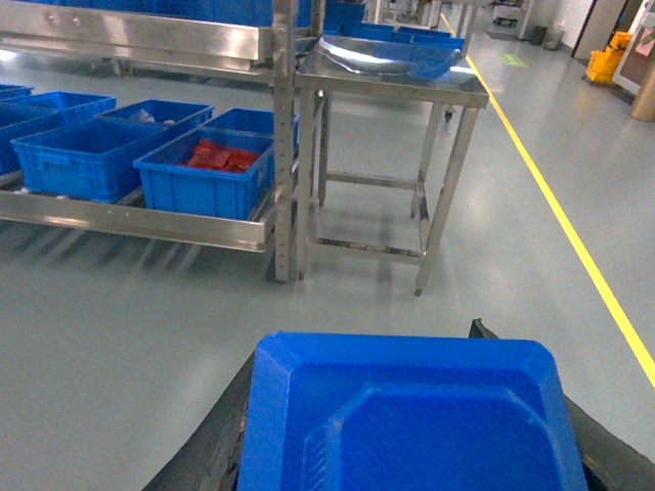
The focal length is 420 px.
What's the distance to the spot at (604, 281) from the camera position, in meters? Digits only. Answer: 1.810
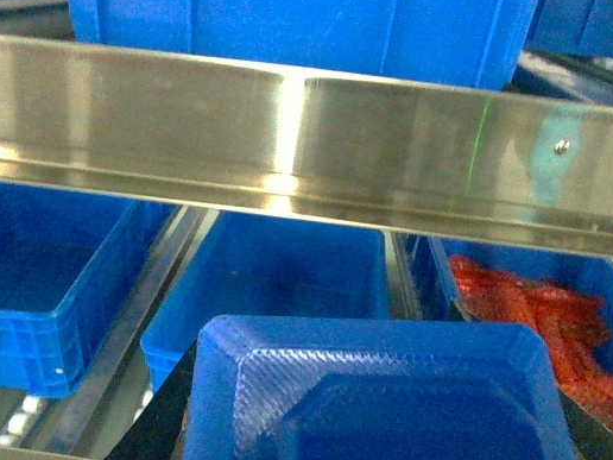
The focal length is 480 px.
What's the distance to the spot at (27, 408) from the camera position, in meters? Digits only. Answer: 0.697
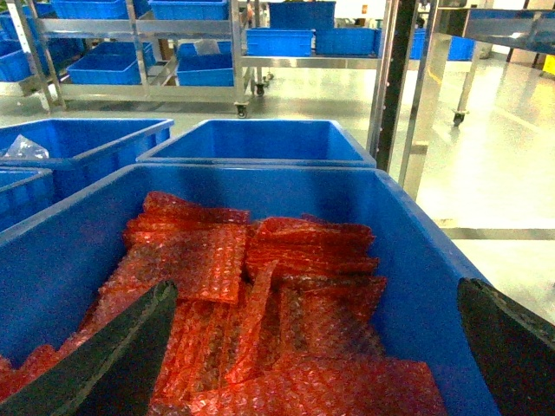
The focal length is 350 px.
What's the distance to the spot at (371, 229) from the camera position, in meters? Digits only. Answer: 0.441
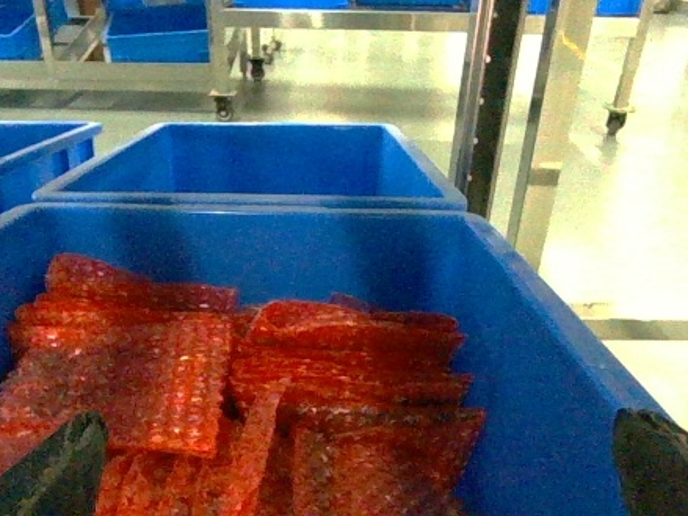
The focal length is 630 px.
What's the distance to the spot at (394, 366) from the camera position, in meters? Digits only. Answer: 0.404
